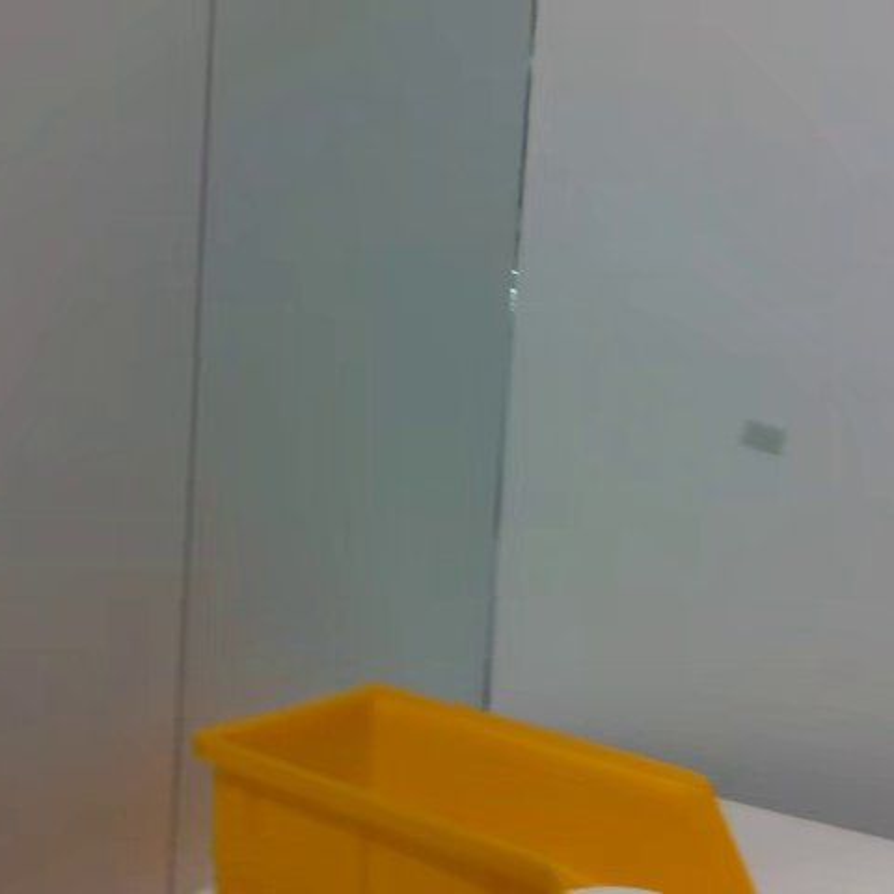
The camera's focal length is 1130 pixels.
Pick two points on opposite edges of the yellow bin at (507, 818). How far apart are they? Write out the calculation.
Physical size ≈ 21.8 cm
Opposite edges: (215, 789), (710, 789)
Apparent size = 710 - 215 = 495 px
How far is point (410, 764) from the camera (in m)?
0.593
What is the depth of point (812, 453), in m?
0.871
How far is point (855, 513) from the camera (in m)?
0.863
